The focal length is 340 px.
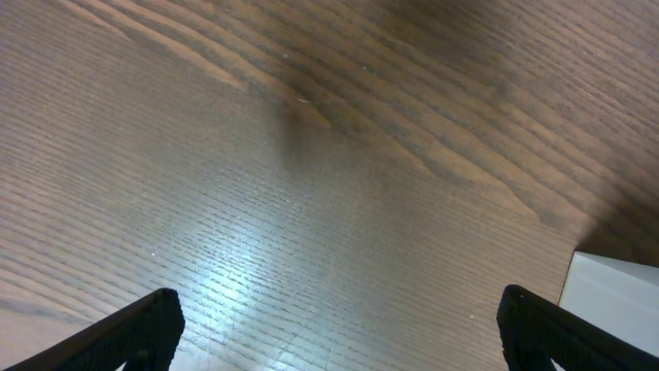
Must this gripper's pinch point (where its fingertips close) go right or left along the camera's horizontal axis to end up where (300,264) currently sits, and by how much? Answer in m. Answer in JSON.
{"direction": "left", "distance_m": 0.021}

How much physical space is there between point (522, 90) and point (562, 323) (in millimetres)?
201

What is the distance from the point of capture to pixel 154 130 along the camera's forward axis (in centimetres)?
21.3

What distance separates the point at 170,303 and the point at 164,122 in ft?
0.511

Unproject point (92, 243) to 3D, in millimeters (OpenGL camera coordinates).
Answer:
(-158, -38, -218)

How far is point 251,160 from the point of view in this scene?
21.9 centimetres

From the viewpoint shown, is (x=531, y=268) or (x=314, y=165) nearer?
(x=314, y=165)

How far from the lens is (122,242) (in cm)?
21.9

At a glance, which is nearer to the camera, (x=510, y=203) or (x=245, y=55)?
(x=245, y=55)

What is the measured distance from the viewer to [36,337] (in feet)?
0.727

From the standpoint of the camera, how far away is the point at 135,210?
217 millimetres

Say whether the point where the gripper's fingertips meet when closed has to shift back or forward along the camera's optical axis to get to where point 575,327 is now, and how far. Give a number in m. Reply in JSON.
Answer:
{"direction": "back", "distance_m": 0.028}

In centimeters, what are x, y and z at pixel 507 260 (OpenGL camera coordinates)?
(12.7, -5.3, -24.1)

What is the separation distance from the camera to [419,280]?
23.7 cm

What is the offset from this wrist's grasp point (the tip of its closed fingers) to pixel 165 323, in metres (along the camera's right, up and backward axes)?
(-0.043, -0.002, 0.008)

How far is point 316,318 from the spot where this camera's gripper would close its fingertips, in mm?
152

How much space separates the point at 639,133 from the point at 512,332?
24.0 centimetres

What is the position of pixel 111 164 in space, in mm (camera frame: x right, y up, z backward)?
(-141, 14, -213)

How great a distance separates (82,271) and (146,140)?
9.8 centimetres

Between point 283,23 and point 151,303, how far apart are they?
0.609 feet

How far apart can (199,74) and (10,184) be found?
13.8 centimetres

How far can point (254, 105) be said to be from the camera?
0.216 m

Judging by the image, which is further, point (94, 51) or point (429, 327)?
point (429, 327)

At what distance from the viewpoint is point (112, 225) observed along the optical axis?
217mm

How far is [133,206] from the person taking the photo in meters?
0.217
